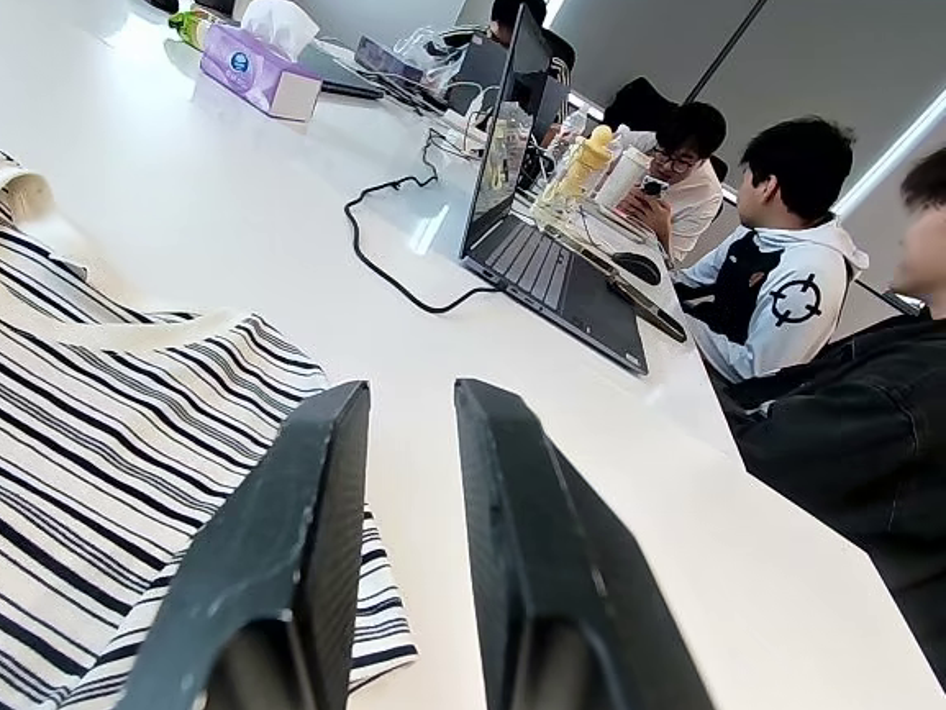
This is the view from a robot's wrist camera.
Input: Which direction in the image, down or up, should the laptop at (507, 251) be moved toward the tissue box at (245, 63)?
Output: up
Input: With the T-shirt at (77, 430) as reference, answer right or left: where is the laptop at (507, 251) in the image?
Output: right
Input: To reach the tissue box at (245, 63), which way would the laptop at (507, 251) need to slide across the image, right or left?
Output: left
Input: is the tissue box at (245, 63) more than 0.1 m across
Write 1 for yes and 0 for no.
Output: 0
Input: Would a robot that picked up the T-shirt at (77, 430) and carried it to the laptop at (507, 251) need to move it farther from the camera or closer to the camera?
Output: farther
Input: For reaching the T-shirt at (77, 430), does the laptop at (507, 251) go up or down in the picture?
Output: down
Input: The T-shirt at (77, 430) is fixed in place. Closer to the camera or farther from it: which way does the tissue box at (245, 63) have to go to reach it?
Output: closer
